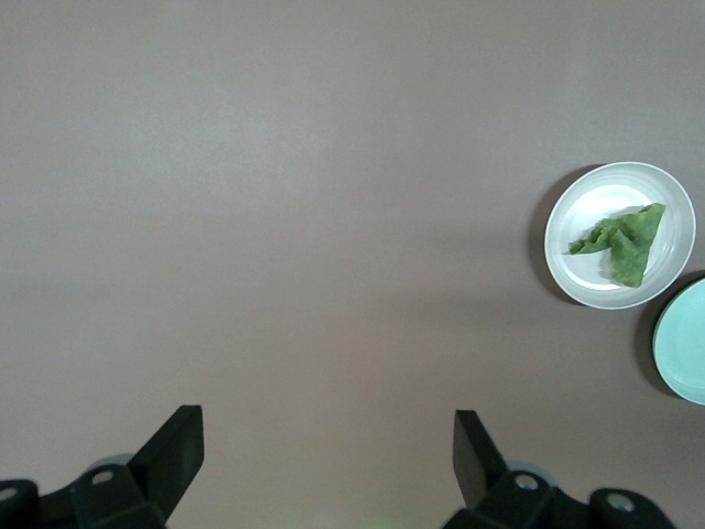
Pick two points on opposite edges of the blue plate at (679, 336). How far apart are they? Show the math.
Real size ~ 14.9 cm
Edge pixels: (679, 294), (679, 395)
Size in the image = 395 - 294 = 101 px
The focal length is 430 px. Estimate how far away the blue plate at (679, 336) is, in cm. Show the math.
Depth = focal length * real size / size in the image = 430 * 14.9 / 101 = 63.4 cm
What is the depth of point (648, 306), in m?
0.606
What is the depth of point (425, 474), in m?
0.661
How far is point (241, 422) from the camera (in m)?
0.652
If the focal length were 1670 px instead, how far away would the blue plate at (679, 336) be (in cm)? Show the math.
Depth = focal length * real size / size in the image = 1670 * 14.9 / 101 = 246.4 cm
